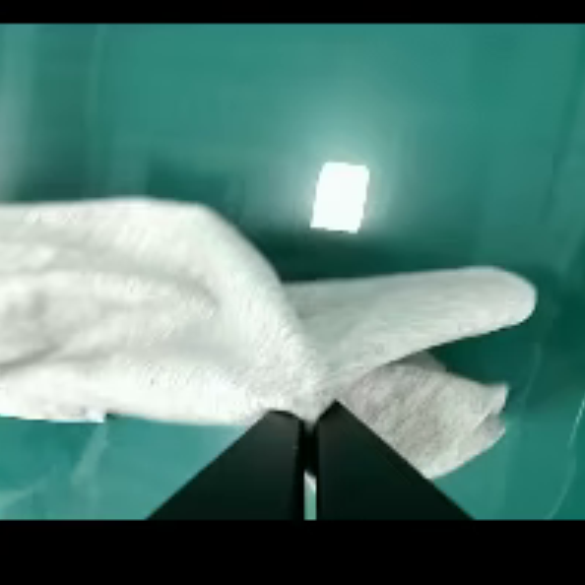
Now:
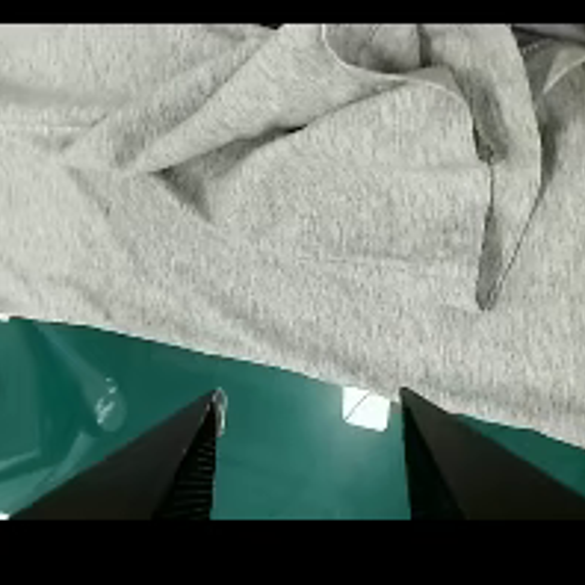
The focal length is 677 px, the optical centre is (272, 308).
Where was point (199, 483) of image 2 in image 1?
on the gripper
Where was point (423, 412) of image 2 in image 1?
on the gripper
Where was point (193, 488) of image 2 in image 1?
on the gripper
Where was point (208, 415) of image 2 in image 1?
on the gripper
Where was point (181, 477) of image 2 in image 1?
on the gripper
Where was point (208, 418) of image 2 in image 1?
on the gripper
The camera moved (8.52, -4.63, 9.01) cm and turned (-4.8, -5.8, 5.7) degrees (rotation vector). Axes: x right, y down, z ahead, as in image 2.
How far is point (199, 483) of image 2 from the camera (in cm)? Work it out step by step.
Match in image 1: it moves with the camera, so can't triangulate
Depth ≈ 14.3 cm
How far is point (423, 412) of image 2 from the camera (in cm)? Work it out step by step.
Match in image 1: it moves with the camera, so can't triangulate
Depth ≈ 15.7 cm
